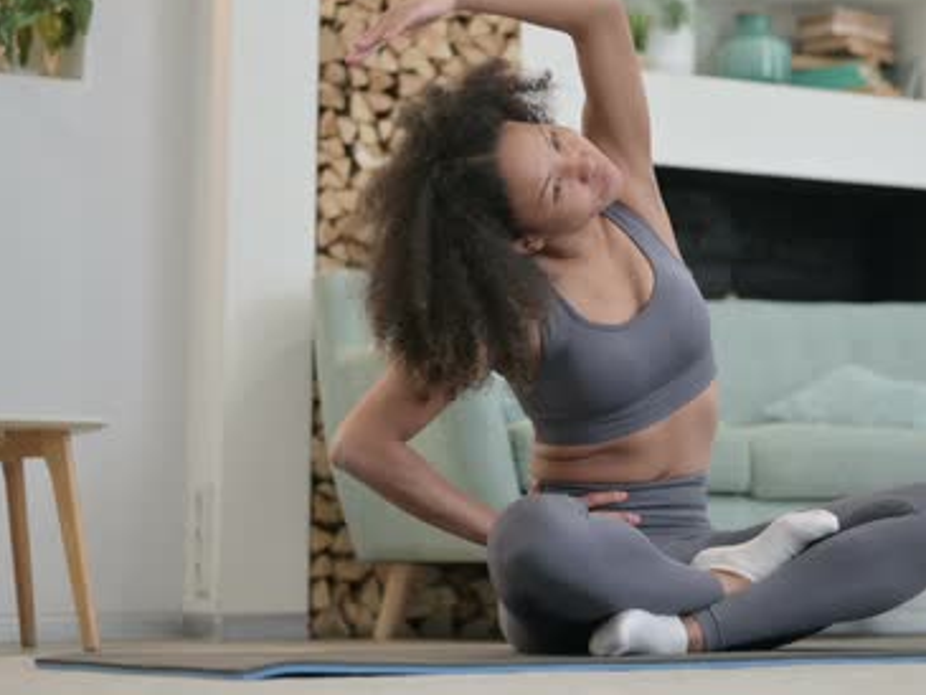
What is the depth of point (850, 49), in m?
5.75
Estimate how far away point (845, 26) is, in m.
5.76
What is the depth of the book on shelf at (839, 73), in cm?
566.0
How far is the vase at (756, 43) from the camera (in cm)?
555.5
